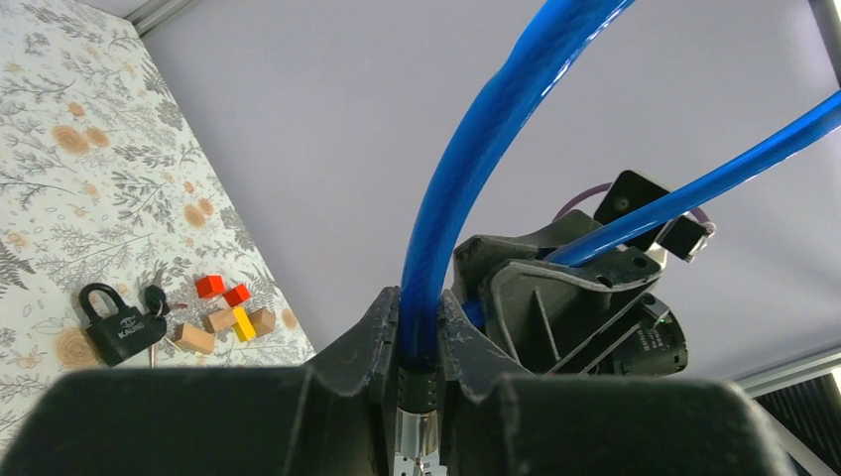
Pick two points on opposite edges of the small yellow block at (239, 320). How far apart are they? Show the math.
Physical size ≈ 5.2 cm
Edge pixels: (233, 308), (249, 339)
Size in pixels = sqrt((249 - 233)^2 + (339 - 308)^2) = 35 px
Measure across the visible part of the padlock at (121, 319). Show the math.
Physical size ≈ 8.7 cm
Edge pixels: (99, 282), (140, 351)
Size in pixels = sqrt((140 - 99)^2 + (351 - 282)^2) = 80 px
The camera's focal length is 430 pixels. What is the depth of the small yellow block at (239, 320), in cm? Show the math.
Depth = focal length * physical size / size in pixels = 430 * 5.2 / 35 = 63.9 cm
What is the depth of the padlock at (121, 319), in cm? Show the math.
Depth = focal length * physical size / size in pixels = 430 * 8.7 / 80 = 46.8 cm
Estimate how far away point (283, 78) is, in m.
0.74
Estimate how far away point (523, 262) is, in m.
0.17
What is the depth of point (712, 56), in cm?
63.1
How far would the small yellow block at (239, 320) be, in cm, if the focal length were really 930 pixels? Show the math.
Depth = focal length * physical size / size in pixels = 930 * 5.2 / 35 = 138.2 cm
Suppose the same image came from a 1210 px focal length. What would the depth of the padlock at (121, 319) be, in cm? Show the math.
Depth = focal length * physical size / size in pixels = 1210 * 8.7 / 80 = 131.6 cm
